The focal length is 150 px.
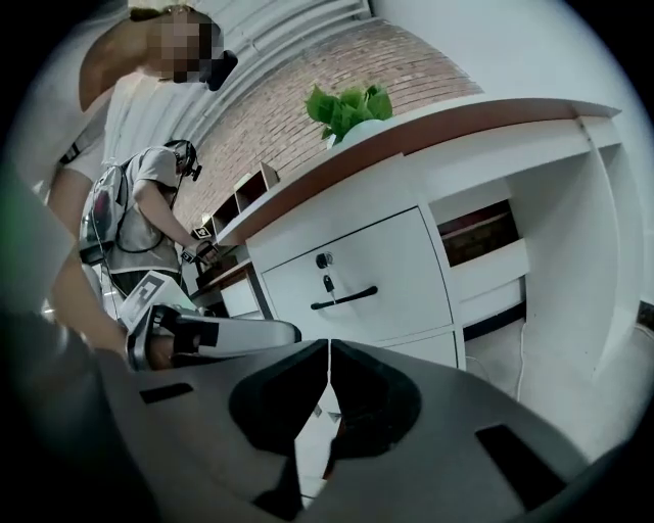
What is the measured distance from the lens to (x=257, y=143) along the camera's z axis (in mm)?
924

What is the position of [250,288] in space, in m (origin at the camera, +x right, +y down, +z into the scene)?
(-0.276, 0.087, 0.513)

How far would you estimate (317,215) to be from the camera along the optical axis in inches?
9.28

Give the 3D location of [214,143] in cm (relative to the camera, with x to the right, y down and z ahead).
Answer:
(-116.2, -122.7, 111.6)

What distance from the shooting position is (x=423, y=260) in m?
0.188

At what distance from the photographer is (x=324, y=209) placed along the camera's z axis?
9.06 inches

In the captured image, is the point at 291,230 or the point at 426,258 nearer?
the point at 426,258

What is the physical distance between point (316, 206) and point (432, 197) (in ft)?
0.566

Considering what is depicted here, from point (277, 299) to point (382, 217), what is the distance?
240 mm

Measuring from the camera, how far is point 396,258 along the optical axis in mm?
201

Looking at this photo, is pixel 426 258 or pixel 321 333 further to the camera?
pixel 321 333

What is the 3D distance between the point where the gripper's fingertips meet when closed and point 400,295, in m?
0.148

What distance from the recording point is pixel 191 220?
1361 millimetres

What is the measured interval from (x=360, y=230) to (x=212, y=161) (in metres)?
1.782

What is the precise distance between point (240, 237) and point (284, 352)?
268 millimetres

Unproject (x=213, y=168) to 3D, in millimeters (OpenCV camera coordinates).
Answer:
(-1108, -924, 1139)

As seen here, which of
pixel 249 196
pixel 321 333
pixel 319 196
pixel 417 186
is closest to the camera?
pixel 417 186

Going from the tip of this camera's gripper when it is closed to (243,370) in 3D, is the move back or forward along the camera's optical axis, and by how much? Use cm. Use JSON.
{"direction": "back", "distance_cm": 5.4}

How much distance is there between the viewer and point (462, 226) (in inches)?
22.15

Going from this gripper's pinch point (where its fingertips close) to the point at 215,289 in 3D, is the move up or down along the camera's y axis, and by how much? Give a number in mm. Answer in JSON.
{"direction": "down", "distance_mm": 62}

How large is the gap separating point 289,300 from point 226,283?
447 millimetres

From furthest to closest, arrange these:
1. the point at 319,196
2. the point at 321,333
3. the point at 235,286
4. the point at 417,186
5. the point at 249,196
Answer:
the point at 249,196, the point at 235,286, the point at 321,333, the point at 319,196, the point at 417,186

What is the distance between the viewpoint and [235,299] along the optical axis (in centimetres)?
55.2

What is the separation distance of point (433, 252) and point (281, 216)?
0.247m

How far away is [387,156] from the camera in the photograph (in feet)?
0.592

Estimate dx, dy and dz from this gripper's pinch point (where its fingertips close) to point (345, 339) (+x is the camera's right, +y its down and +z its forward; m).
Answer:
(0.037, 0.076, 0.141)
